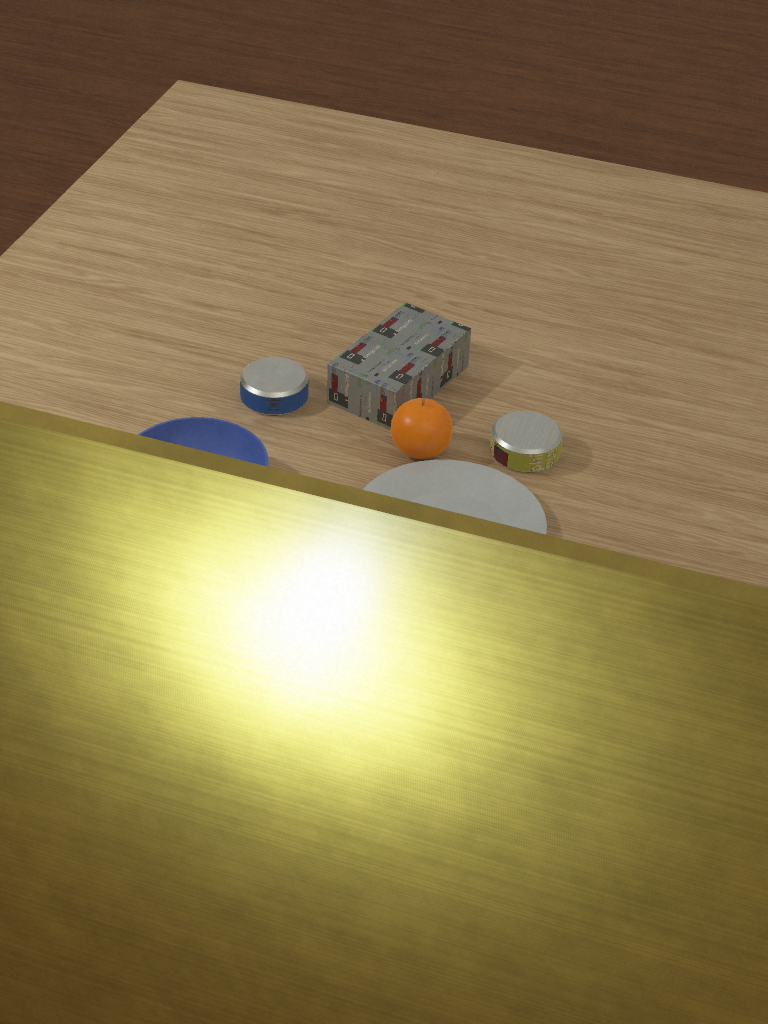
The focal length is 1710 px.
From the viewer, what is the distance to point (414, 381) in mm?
2086

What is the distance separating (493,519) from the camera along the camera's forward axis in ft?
6.440

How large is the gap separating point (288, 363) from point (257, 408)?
7.6 centimetres

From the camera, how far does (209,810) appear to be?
159.7cm

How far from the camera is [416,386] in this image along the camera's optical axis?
2.096 metres

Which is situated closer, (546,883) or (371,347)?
(546,883)

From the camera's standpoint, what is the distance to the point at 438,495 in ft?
6.539

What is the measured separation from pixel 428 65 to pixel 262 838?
3189 millimetres

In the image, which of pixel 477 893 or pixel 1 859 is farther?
pixel 1 859

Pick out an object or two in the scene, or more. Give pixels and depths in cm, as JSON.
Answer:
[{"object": "can", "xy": [526, 441], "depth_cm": 202.8}]

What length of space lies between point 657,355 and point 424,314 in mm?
315

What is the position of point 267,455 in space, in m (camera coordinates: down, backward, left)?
(-0.065, -1.961, 0.134)

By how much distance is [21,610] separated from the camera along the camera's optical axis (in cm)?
151.1

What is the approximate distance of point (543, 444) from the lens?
2025 mm

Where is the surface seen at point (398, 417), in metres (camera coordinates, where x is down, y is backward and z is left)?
(-0.112, -2.021, -0.017)

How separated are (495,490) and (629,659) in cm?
70.1

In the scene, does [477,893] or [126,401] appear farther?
[126,401]

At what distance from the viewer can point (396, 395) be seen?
6.752 ft
